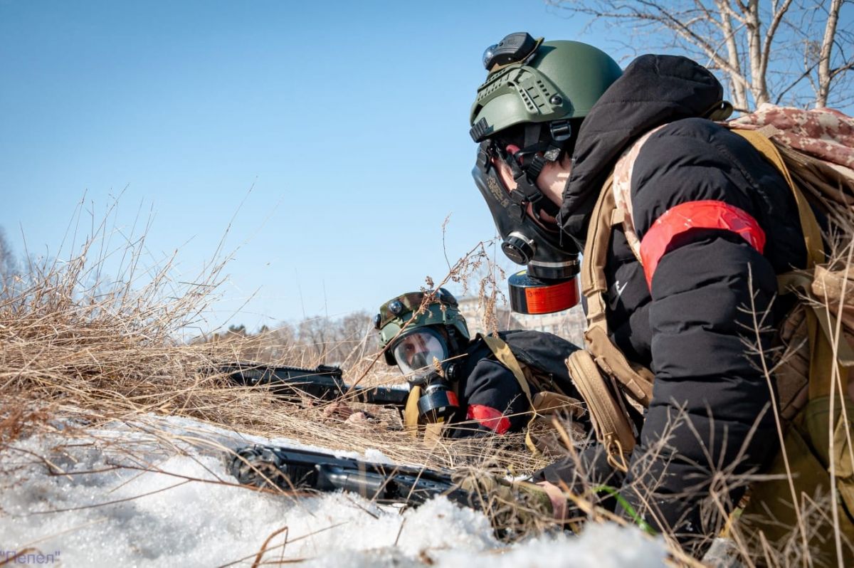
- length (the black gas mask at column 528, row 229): 1.1 ft
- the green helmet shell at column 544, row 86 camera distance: 4.8 ft
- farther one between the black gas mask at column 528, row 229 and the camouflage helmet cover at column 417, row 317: the camouflage helmet cover
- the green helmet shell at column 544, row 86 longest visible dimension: 0.9 ft
